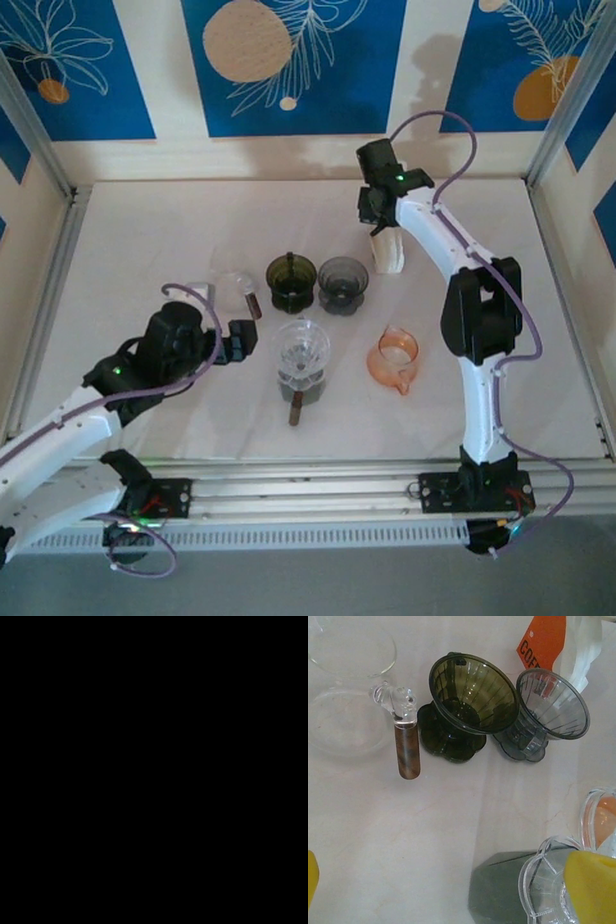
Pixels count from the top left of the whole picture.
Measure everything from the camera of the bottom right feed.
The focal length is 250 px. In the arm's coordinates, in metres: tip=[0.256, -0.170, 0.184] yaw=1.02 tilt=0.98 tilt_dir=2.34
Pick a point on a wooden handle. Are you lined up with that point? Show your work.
Wooden handle: pixel (406, 747)
Going straight down, the gripper lands at: (379, 887)
Gap right in the picture ≈ 0.003 m
Gap up in the picture ≈ 0.111 m
Picture right, in the arm's axes = (cos(yaw), sin(yaw)) = (cos(1.02), sin(1.02)) = (0.523, 0.852)
Picture up, in the arm's axes = (-sin(yaw), cos(yaw)) = (-0.852, 0.523)
Move = gap right × picture right + gap up × picture up = 0.003 × (0.523, 0.852) + 0.111 × (-0.852, 0.523) = (-0.093, 0.061) m
Target = tip + move = (0.256, -0.170) + (-0.093, 0.061) = (0.163, -0.109) m
Distance to move = √((-0.093)² + 0.061²) = 0.111 m
Lined up (within 0.02 m)? 0.111 ≥ 0.02, so no
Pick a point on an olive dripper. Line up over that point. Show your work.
Olive dripper: pixel (472, 687)
Going straight down, the gripper lands at: (379, 887)
Gap right in the picture ≈ 0.084 m
Gap up in the picture ≈ 0.223 m
Picture right, in the arm's axes = (cos(yaw), sin(yaw)) = (cos(1.02), sin(1.02)) = (0.523, 0.852)
Picture up, in the arm's axes = (-sin(yaw), cos(yaw)) = (-0.852, 0.523)
Move = gap right × picture right + gap up × picture up = 0.084 × (0.523, 0.852) + 0.223 × (-0.852, 0.523) = (-0.146, 0.188) m
Target = tip + move = (0.256, -0.170) + (-0.146, 0.188) = (0.110, 0.018) m
Distance to move = √((-0.146)² + 0.188²) = 0.238 m
Lined up before moving (within 0.02 m)? 0.238 ≥ 0.02, so no
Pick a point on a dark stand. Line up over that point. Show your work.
Dark stand: pixel (504, 889)
Going straight down, the gripper lands at: (379, 887)
Gap right in the picture ≈ 0.090 m
Gap up in the picture ≈ -0.003 m
Picture right, in the arm's axes = (cos(yaw), sin(yaw)) = (cos(1.02), sin(1.02)) = (0.523, 0.852)
Picture up, in the arm's axes = (-sin(yaw), cos(yaw)) = (-0.852, 0.523)
Move = gap right × picture right + gap up × picture up = 0.090 × (0.523, 0.852) + (-0.003) × (-0.852, 0.523) = (0.050, 0.075) m
Target = tip + move = (0.256, -0.170) + (0.050, 0.075) = (0.306, -0.095) m
Distance to move = √(0.050² + 0.075²) = 0.090 m
Lined up before moving (within 0.02 m)? 0.090 ≥ 0.02, so no
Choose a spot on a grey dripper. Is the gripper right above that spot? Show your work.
Grey dripper: pixel (552, 703)
Going straight down, the gripper lands at: (379, 887)
Gap right in the picture ≈ 0.205 m
Gap up in the picture ≈ 0.230 m
Picture right, in the arm's axes = (cos(yaw), sin(yaw)) = (cos(1.02), sin(1.02)) = (0.523, 0.852)
Picture up, in the arm's axes = (-sin(yaw), cos(yaw)) = (-0.852, 0.523)
Move = gap right × picture right + gap up × picture up = 0.205 × (0.523, 0.852) + 0.230 × (-0.852, 0.523) = (-0.089, 0.295) m
Target = tip + move = (0.256, -0.170) + (-0.089, 0.295) = (0.167, 0.125) m
Distance to move = √((-0.089)² + 0.295²) = 0.308 m
Lined up (within 0.02 m)? 0.308 ≥ 0.02, so no
